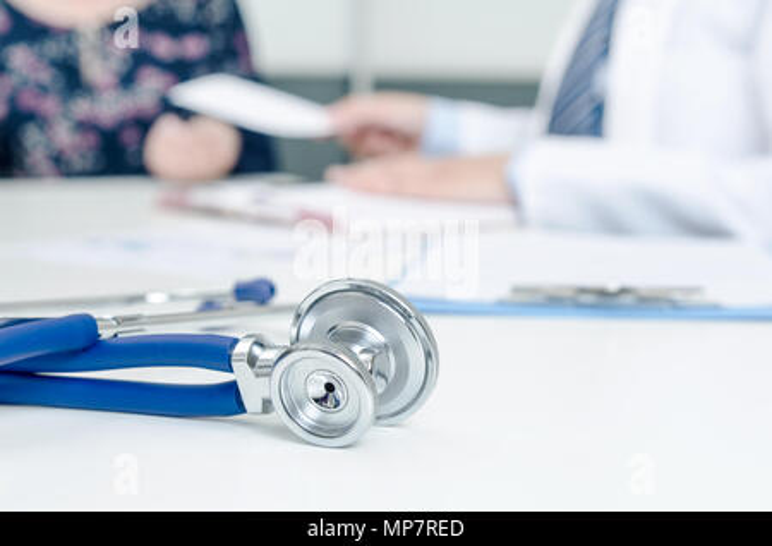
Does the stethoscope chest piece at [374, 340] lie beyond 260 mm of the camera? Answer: yes
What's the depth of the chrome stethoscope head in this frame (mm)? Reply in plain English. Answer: About 465 mm.
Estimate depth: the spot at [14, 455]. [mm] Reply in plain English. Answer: The depth is 470 mm.
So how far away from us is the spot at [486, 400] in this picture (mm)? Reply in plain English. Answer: Approximately 524 mm.
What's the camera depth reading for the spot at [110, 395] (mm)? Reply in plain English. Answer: Depth: 498 mm.
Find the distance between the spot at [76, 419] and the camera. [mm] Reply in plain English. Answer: It's about 496 mm away.
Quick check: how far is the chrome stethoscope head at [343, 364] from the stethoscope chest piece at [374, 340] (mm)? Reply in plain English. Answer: 29 mm
